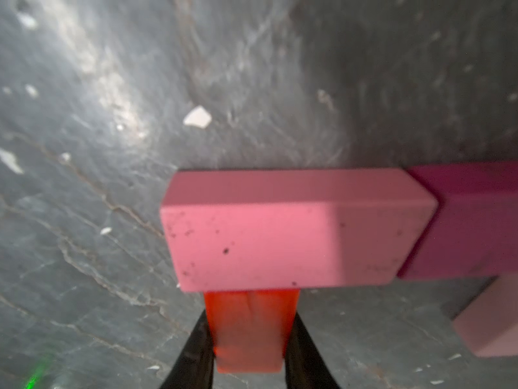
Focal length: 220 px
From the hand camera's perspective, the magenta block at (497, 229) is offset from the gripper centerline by 5.7 centimetres up.
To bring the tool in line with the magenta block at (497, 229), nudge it right.
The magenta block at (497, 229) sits 5.3 centimetres from the camera.
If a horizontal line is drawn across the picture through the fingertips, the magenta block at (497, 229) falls above it.
